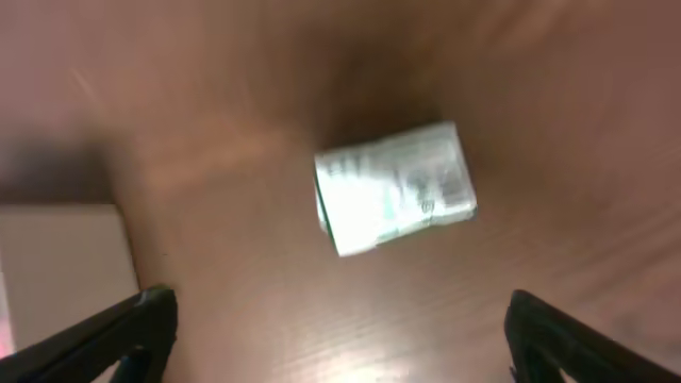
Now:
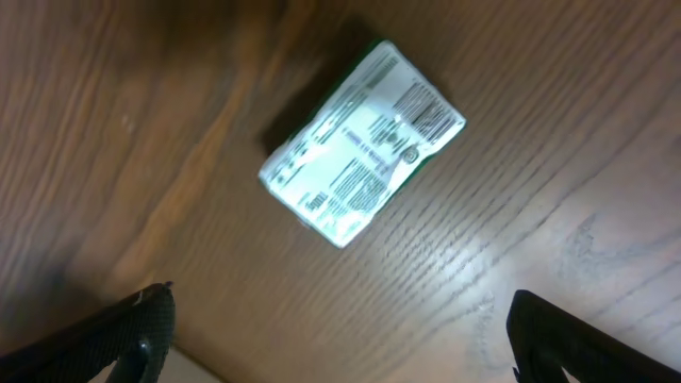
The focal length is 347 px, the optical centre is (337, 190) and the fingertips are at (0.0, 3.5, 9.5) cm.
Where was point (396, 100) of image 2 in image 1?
[438, 163]
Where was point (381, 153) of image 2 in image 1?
[407, 193]
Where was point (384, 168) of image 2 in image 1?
[404, 205]
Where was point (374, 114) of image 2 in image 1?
[419, 164]
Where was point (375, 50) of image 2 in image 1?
[443, 126]
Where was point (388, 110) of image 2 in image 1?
[430, 167]
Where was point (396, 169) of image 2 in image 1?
[411, 210]
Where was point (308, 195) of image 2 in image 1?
[341, 191]
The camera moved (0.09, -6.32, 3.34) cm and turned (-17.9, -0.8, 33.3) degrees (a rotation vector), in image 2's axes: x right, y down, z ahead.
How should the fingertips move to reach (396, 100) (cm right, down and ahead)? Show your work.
In image 1: (438, 163)
Lens distortion: small
Without the rotation = (438, 163) rotated by (17.9, 0.8, -33.3) degrees = (386, -7)
Shift in y = -7 − 100 = -107 px
Pixels from centre = -7 − 190 = -197 px
Depth = (focal length × move down − pixels from centre × move ahead) ÷ shift = (347 × (-6.32) − (-197) × 3.34) ÷ (-107) = (-2193.04 − (-657.98)) ÷ (-107) = -1535.06 ÷ (-107) = 14.3 cm
Right of the camera = (x − centre x) × depth ÷ focal length = (396 − 337) × 14.3 ÷ 347 = 2.4 cm
Down from the camera = (y − centre y) × depth ÷ focal length = (100 − 190) × 14.3 ÷ 347 = -3.7 cm
Offset = (right, down, depth) − fingertips = (2.4, -3.7, 14.3) − (0.0, 3.5, 9.5) = (2.4, -7.2, 4.8) cm
Between the fingers? no
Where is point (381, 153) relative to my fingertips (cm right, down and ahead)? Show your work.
In image 1: (407, 193)
Lens distortion: small
Without the rotation = (407, 193) rotated by (17.9, 0.8, -33.3) degrees = (374, 43)
Shift in y = 43 − 153 = -110 px
Pixels from centre = 43 − 190 = -147 px
Depth = (focal length × move down − pixels from centre × move ahead) ÷ shift = (347 × (-6.32) − (-147) × 3.34) ÷ (-110) = (-2193.04 − (-490.98)) ÷ (-110) = -1702.06 ÷ (-110) = 15.5 cm
Right of the camera = (x − centre x) × depth ÷ focal length = (381 − 337) × 15.5 ÷ 347 = 2.0 cm
Down from the camera = (y − centre y) × depth ÷ focal length = (153 − 190) × 15.5 ÷ 347 = -1.7 cm
Offset = (right, down, depth) − fingertips = (2.0, -1.7, 15.5) − (0.0, 3.5, 9.5) = (2.0, -5.2, 6.0) cm
Between the fingers? no
